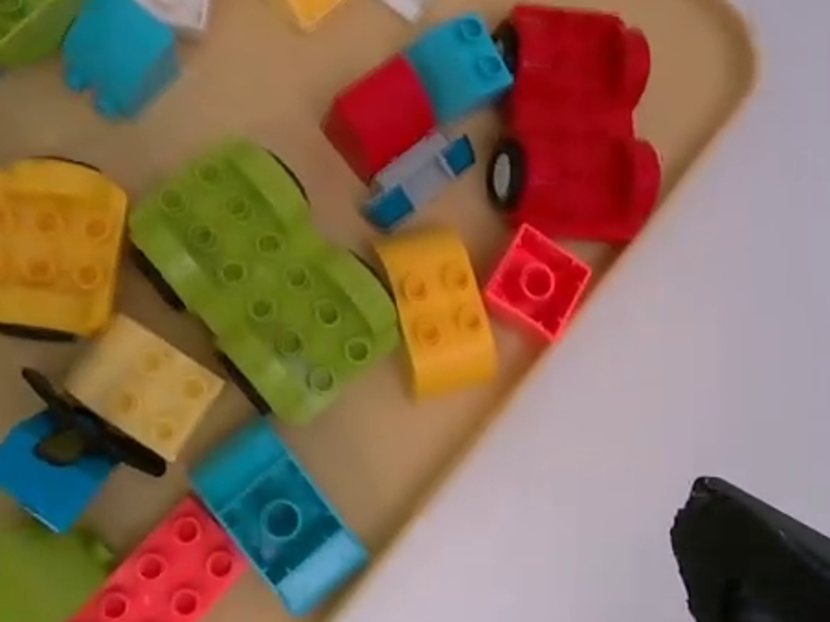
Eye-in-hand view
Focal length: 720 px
est. length of the yellow block at (x=428, y=266) ... 6 centimetres.
sensor-to-yellow block at (x=428, y=266) distance ... 26 centimetres.
the yellow block at (x=428, y=266) physical width ... 3 centimetres.
Distance (the yellow block at (x=428, y=266), the red block at (x=184, y=566)) ... 13 centimetres.
